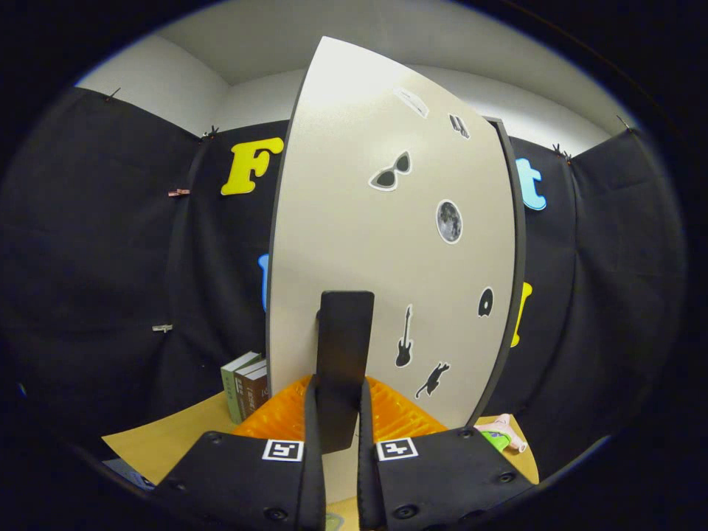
Q: How far away does pixel 530,325 sit from the point where this was shot?
A: 29.4 inches
Q: Please tell me whether pixel 211,428 or pixel 262,198 is farther from the camera.
A: pixel 262,198
Q: I want to know how far pixel 505,206 is from the camera.
A: 11.7 inches
Q: camera to pixel 541,336 distance pls
A: 29.1 inches
Q: the depth at pixel 257,318?
A: 34.3 inches
Q: Looking at this photo, what's the depth of pixel 504,404?
A: 29.6 inches
